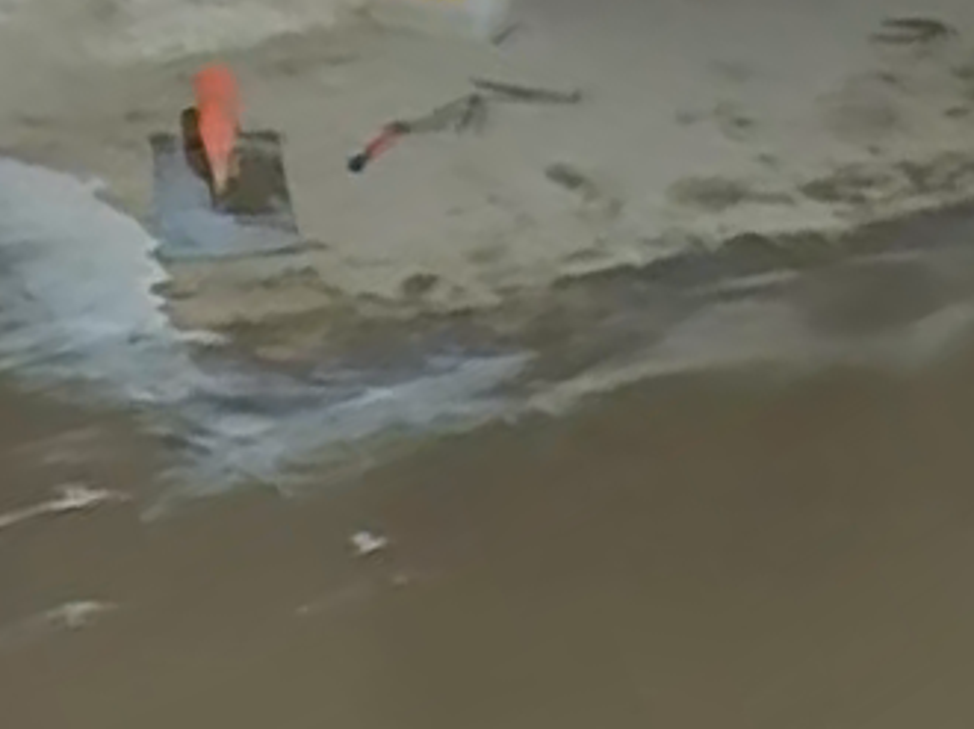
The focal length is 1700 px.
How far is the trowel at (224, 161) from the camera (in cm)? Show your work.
Opposite edges: (223, 66), (223, 257)
Real size ≈ 16.0 cm
Apparent size = 257 - 66 = 191 px
Distance from the camera = focal length × real size / apparent size = 1700 × 16.0 / 191 = 142.4 cm
